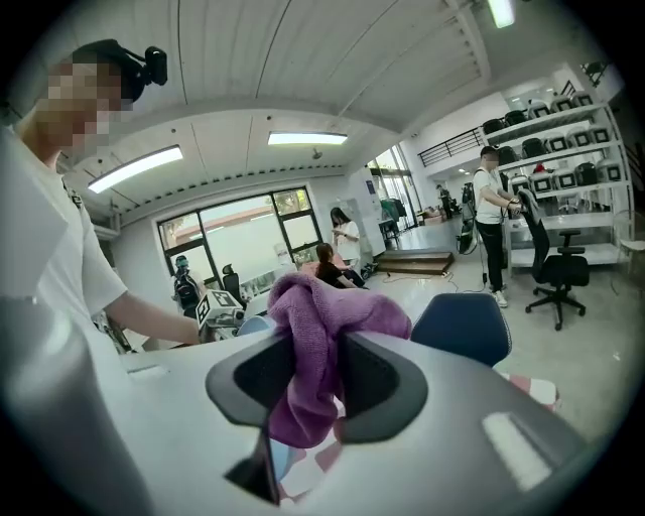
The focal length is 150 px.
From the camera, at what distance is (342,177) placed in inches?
170.63

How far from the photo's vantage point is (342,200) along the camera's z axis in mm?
3948

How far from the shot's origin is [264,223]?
12.005 feet

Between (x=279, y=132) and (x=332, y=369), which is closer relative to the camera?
(x=332, y=369)

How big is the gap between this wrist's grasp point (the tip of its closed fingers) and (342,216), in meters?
2.454

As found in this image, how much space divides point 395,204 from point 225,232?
5151 millimetres

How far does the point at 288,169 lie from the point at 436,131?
15.122ft

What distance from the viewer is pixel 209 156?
2.003m

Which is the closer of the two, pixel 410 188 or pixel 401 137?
pixel 401 137

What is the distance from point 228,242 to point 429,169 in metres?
6.428

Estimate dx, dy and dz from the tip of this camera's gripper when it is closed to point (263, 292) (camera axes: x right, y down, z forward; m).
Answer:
(-1.241, 0.867, 3.283)

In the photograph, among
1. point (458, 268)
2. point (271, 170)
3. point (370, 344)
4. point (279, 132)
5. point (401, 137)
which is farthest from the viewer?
point (271, 170)

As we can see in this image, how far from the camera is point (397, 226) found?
4.695 m

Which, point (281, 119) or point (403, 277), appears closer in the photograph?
point (281, 119)

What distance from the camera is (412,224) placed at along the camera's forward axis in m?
5.036

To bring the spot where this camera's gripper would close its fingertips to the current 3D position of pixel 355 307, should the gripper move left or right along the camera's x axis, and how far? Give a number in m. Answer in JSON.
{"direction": "right", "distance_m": 0.033}

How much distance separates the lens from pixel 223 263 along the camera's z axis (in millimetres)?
3171

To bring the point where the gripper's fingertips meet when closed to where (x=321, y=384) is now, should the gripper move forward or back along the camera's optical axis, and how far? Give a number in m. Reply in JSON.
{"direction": "back", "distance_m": 0.020}

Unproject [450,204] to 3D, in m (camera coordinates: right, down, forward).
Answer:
(4.518, -1.664, 4.054)

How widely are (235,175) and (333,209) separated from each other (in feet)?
7.825

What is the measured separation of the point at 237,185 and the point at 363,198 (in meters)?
3.416

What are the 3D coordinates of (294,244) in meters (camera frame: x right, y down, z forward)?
(-0.587, -0.234, 3.962)

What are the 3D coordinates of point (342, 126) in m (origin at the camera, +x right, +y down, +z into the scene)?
(0.468, -2.373, 2.355)

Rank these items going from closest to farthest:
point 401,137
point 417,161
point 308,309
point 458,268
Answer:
1. point 308,309
2. point 458,268
3. point 401,137
4. point 417,161

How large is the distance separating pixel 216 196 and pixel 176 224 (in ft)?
3.789

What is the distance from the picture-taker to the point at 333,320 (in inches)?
3.75

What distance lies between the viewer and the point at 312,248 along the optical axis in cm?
417.8
